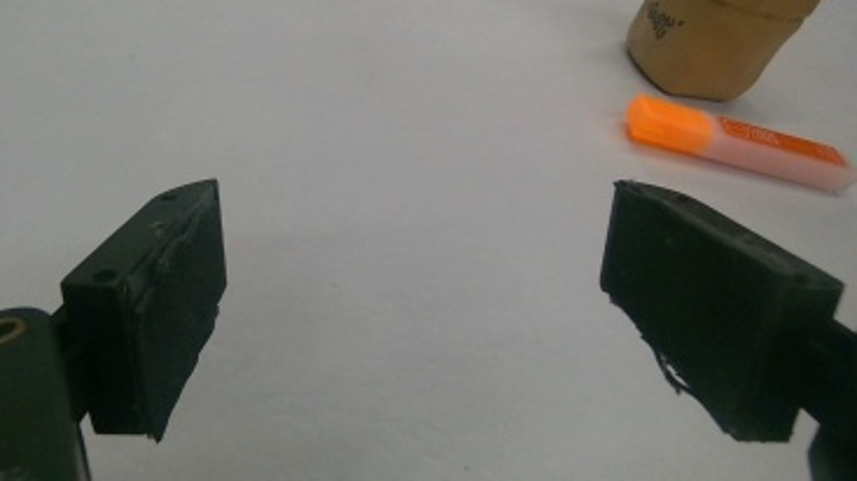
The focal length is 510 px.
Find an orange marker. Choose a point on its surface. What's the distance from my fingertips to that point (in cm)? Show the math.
Where the fingertips would meet: at (407, 209), depth ≈ 11.2 cm
Orange marker: at (734, 141), depth ≈ 25.7 cm
Forward = object depth - fingertip depth = 25.7 - 11.2 = 14.5 cm
Right of the fingertips ≈ 18.1 cm
Down from the fingertips ≈ -3.3 cm
Total distance = √(forward² + right² + down²) = √(14.5² + 18.1² + (-3.3)²) = 23.4 cm
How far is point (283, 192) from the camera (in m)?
0.207
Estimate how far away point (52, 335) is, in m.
0.061
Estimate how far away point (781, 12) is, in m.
0.274
